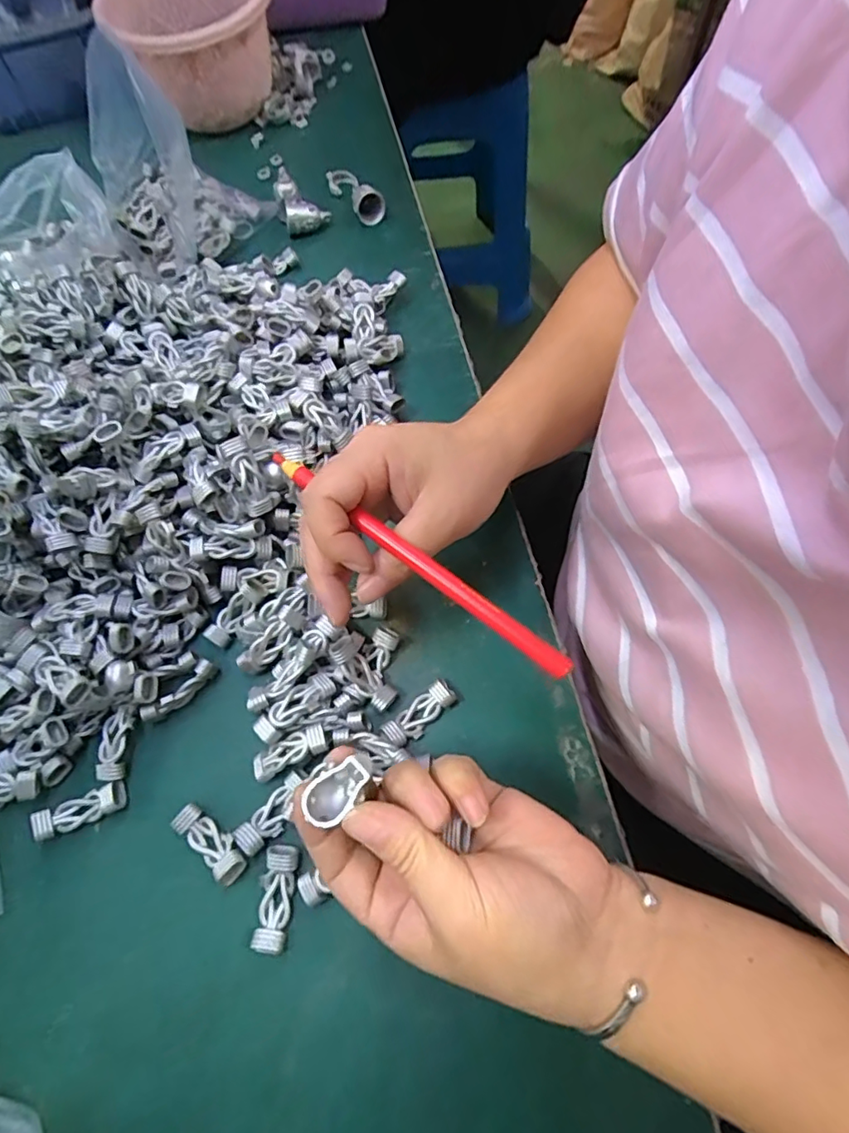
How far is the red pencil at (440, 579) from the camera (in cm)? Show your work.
Opposite edges: (273, 454), (569, 674)
True span parallel to the image plane ≈ 16.6 cm
Span in the image = √((569 - 273)² + (674 - 454)²) = 369 px
Focal length ≈ 560 px
Depth = focal length · true span / span in the image = 560 · 16.6 / 369 = 25.2 cm
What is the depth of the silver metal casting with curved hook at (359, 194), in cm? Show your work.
Opposite edges: (330, 170), (382, 222)
True span parallel to the image plane ≈ 6.2 cm
Span in the image = √((382 - 330)² + (222 - 170)²) = 74 px
Depth = focal length · true span / span in the image = 560 · 6.2 / 74 = 46.9 cm
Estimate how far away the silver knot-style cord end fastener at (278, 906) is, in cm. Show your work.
Opposite edges: (286, 844), (266, 954)
True span parallel to the image plane ≈ 5.4 cm
Span in the image = √((286 - 266)² + (954 - 844)²) = 112 px
Depth = focal length · true span / span in the image = 560 · 5.4 / 112 = 27.0 cm
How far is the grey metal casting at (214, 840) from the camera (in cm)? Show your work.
Opposite edges: (183, 808), (240, 877)
True span parallel to the image plane ≈ 4.6 cm
Span in the image = √((240 - 183)² + (877 - 808)²) = 89 px
Depth = focal length · true span / span in the image = 560 · 4.6 / 89 = 28.9 cm
